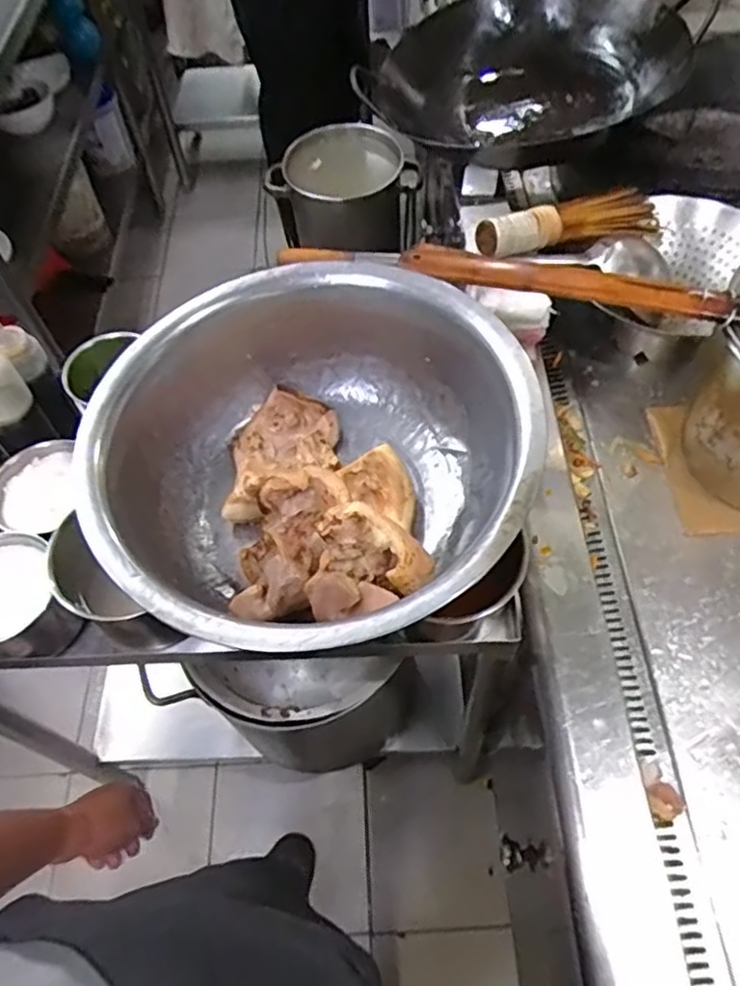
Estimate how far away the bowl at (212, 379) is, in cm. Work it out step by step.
Edges: (74, 448), (548, 448)
Physical size parallel to the image plane ≈ 42.3 cm
Size in the image = 548 - 74 = 474 px
Focal length ≈ 660 px
Distance from the camera = focal length × physical size / size in the image = 660 × 42.3 / 474 = 58.9 cm
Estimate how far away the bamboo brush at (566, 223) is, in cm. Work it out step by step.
Edges: (474, 239), (655, 210)
Physical size parallel to the image plane ≈ 23.8 cm
Size in the image = √((655 - 474)² + (239 - 210)²) = 183 px
Distance from the camera = focal length × physical size / size in the image = 660 × 23.8 / 183 = 85.8 cm
